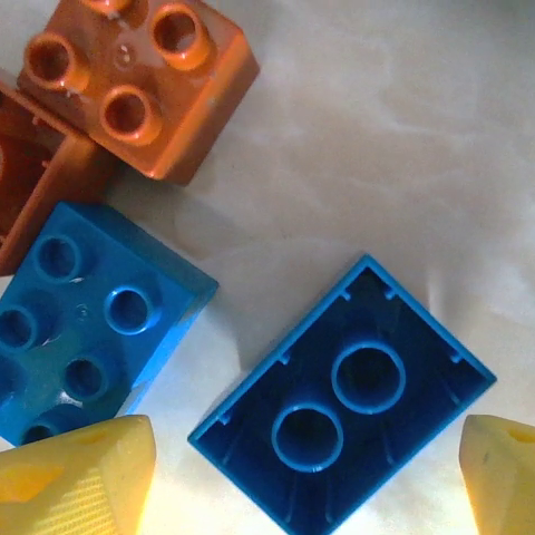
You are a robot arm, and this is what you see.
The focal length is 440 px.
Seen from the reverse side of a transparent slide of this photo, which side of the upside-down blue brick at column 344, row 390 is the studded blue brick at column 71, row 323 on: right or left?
right
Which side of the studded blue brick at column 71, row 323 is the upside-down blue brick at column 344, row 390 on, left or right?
right
